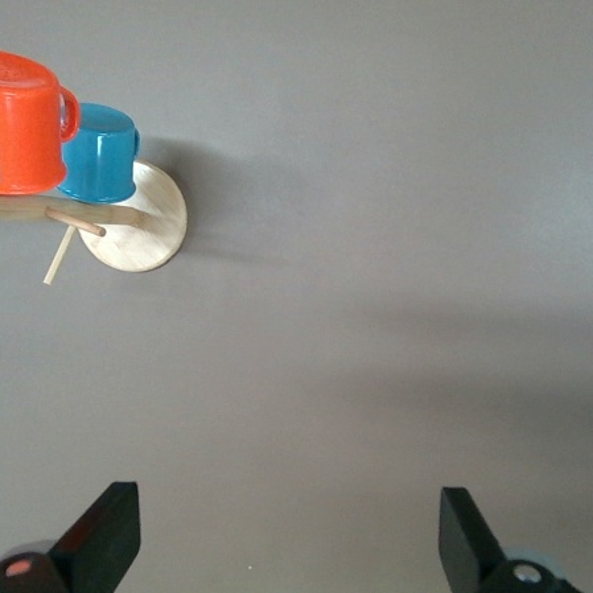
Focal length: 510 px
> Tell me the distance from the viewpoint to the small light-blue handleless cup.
45.3 centimeters
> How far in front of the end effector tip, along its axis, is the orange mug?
16.6 centimeters
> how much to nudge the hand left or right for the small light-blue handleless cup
18.6 centimeters to the left
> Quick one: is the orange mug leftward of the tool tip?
yes
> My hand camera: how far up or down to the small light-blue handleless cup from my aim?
18.9 centimeters up
